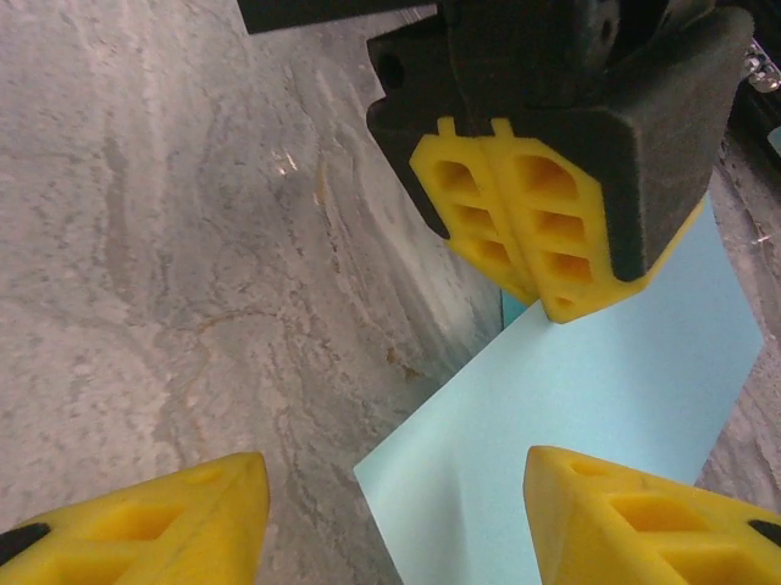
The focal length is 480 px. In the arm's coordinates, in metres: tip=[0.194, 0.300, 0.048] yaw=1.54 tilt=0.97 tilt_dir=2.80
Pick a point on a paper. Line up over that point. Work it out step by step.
Paper: at (557, 377)
Where the gripper would land: (345, 486)
Offset right in the image ≈ 0.051 m
Offset up in the image ≈ 0.027 m
Image right, in the arm's axes = (cos(yaw), sin(yaw)) = (cos(1.54), sin(1.54)) = (0.031, 1.000)
Image up, in the arm's axes = (-sin(yaw), cos(yaw)) = (-1.000, 0.031)
Move = offset right × image right + offset up × image up = 0.051 × (0.031, 1.000) + 0.027 × (-1.000, 0.031) = (-0.025, 0.052) m
New position = tip + move = (0.194, 0.300) + (-0.025, 0.052) = (0.169, 0.352) m
Distance to move = √((-0.025)² + 0.052²) = 0.058 m
Already lined up (within 0.02 m)? 0.058 ≥ 0.02, so no
